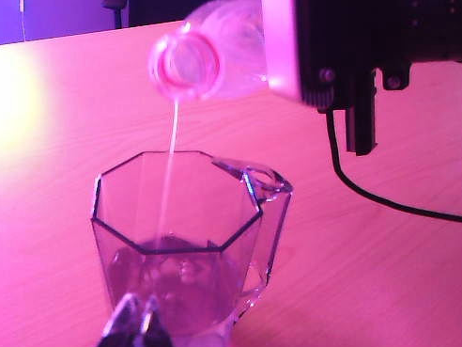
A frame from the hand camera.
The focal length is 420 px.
(1) What depth does the camera see the mug at? No need to be exact.
Solution: 26 centimeters
(2) what sideways move puts the gripper in line with the mug? No need to be exact.
Solution: right 1 centimeter
